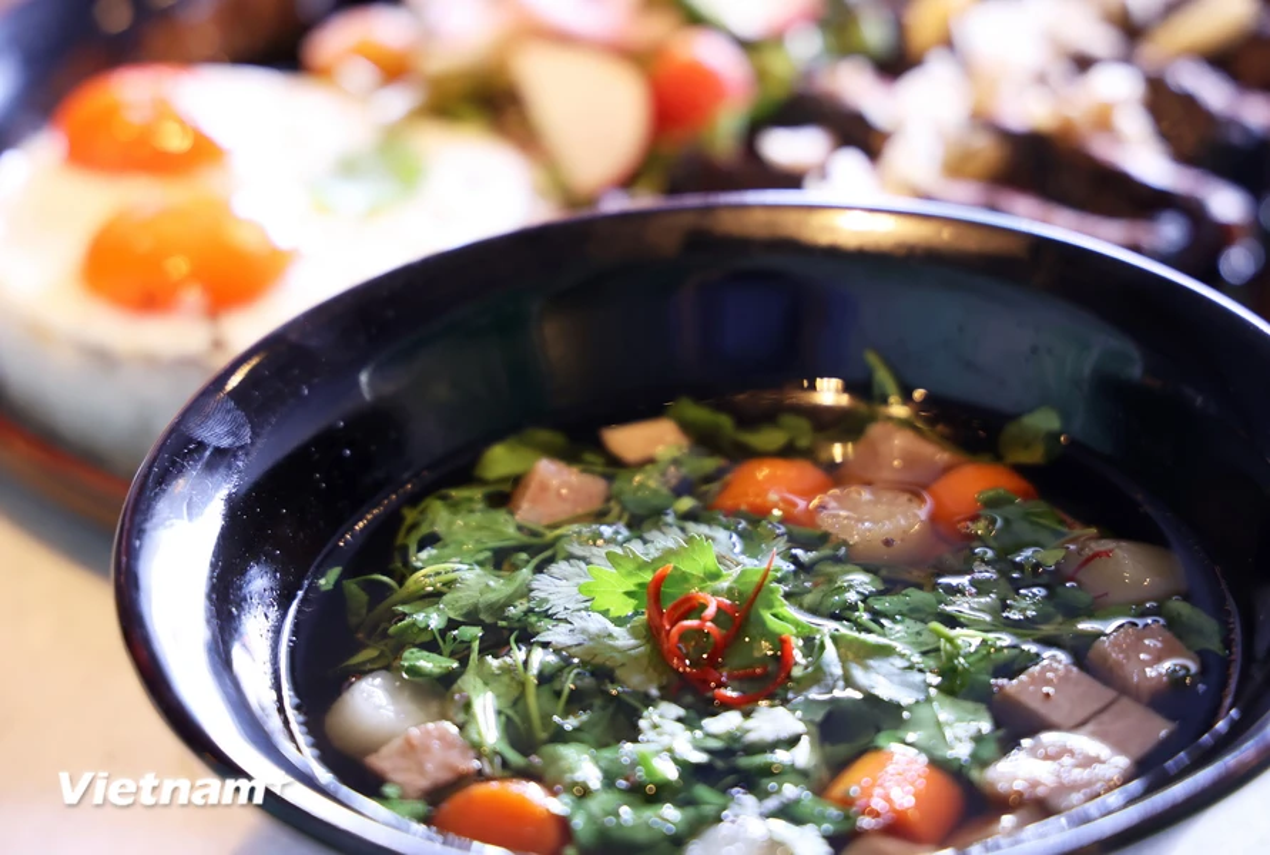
[request] How far is the cubed meat piece located at (1055, 773) from where the picture was taken? Tell me briefly.
[reply] Maybe 11.3 inches.
[request] How far is the spot at pixel (636, 690) from where the picture was taken? Tell me briefly.
[reply] Maybe 11.8 inches.
[request] How far is the red chili slice located at (719, 639) from where the picture was taken? Tell me briefly.
[reply] Maybe 11.8 inches.
[request] How far is the carrot slice located at (900, 794) from where the picture was taken? Tell me briefly.
[reply] Maybe 11.1 inches.
[request] How far is the spot at pixel (801, 369) from where the picture was taken? Tell me briefly.
[reply] Maybe 14.9 inches.
[request] How far is the spot at pixel (518, 247) from where the picture was taken? Tell me briefly.
[reply] Maybe 14.3 inches.
[request] How far from the camera would you say the spot at pixel (550, 631) is? Tell me briefly.
[reply] It's about 12.3 inches away.
